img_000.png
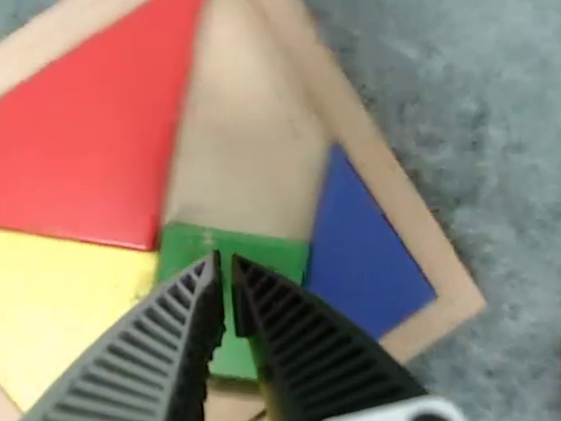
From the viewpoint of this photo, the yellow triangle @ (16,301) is 12.7 centimeters away.
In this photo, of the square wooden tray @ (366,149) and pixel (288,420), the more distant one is the square wooden tray @ (366,149).
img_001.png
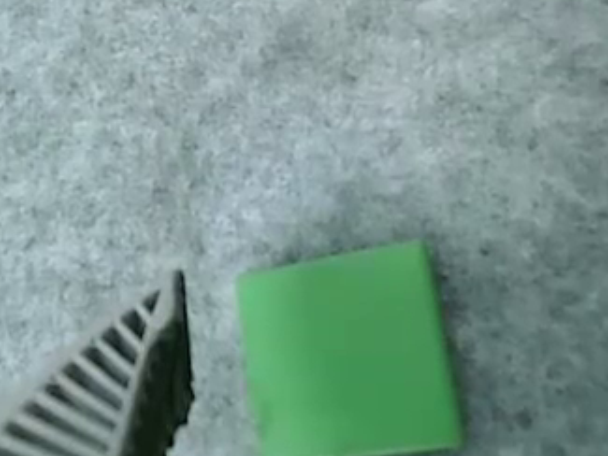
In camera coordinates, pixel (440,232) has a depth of 15.5 centimeters.
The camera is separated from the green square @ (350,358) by 14.6 centimeters.
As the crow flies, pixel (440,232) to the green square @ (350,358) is 2.9 centimeters.
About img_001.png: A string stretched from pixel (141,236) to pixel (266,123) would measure 3.4 centimeters.
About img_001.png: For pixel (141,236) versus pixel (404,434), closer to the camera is pixel (404,434).
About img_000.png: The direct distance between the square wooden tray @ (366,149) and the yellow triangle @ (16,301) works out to 9.2 centimeters.
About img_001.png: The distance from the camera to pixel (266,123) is 17.0 centimeters.
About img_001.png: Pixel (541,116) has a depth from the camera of 15.5 centimeters.
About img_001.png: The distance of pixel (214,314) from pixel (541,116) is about 7.2 centimeters.
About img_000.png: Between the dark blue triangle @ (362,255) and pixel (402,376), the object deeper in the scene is the dark blue triangle @ (362,255).
